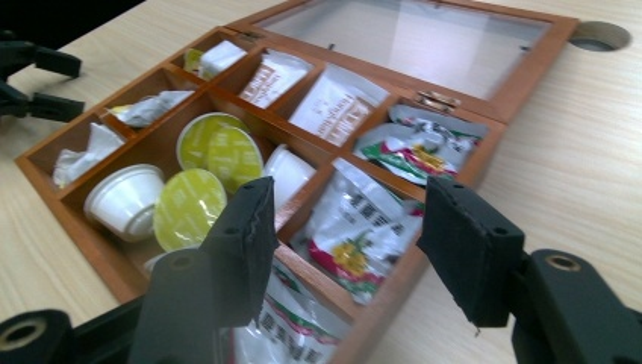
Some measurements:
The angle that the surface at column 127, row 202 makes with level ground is 31°.
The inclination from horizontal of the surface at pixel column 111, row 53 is 0°.
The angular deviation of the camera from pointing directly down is 38°.
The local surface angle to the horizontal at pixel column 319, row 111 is 16°.
